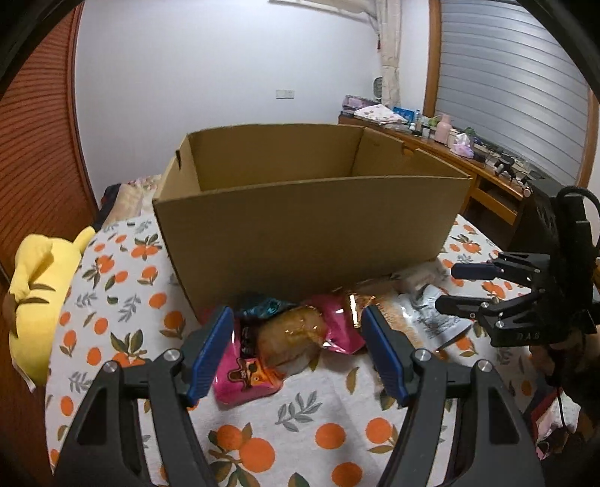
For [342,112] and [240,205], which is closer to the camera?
[240,205]

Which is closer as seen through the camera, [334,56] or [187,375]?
[187,375]

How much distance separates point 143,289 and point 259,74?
2058 millimetres

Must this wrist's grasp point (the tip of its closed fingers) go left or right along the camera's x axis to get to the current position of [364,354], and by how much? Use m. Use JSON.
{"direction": "right", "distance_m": 0.056}

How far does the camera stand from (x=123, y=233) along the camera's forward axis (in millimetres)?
288

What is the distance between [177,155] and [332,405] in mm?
269

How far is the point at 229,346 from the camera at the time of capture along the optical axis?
151 mm

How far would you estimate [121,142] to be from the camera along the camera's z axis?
4.524 ft

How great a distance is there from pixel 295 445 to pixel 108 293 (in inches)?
9.81

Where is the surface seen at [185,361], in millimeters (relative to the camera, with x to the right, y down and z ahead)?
(-41, 41, 70)

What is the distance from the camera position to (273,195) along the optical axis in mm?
132

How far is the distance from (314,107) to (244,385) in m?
2.332

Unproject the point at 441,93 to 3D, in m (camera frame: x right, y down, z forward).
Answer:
(1.219, -1.332, 1.348)

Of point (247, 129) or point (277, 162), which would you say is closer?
point (247, 129)

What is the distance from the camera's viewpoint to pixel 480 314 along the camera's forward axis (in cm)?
13.4

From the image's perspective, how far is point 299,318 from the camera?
0.163 m

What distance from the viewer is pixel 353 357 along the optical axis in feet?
0.571

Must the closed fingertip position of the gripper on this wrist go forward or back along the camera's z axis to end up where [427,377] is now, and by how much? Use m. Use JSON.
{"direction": "back", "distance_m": 0.071}

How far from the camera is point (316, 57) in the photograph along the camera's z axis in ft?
5.232

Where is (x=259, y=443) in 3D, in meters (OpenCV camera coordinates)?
(-0.027, 0.133, 0.114)

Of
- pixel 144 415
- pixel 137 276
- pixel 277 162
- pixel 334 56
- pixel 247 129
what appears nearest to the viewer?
pixel 144 415

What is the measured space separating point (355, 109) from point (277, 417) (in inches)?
91.25

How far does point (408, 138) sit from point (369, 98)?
3.438 ft

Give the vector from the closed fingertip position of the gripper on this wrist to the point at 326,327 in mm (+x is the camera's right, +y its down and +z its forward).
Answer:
(21, 25, 38)

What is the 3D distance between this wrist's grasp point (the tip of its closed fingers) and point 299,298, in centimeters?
8.4

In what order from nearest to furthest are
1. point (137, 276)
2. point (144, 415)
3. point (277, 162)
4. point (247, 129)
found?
point (144, 415), point (137, 276), point (247, 129), point (277, 162)

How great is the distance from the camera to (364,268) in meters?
0.221
